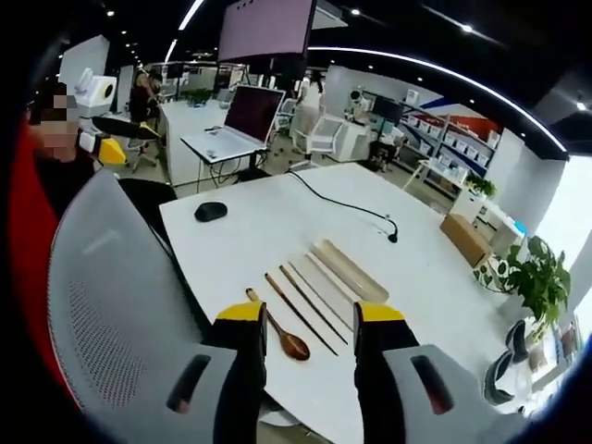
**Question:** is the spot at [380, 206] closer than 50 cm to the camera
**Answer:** No.

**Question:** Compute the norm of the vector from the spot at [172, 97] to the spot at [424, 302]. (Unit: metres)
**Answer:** Just about 5.046 m.

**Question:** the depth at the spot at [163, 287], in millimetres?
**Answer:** It's roughly 306 mm from the lens.

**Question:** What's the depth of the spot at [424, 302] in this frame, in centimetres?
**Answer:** Maybe 44.0 cm.

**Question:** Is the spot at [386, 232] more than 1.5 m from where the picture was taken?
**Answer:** No.

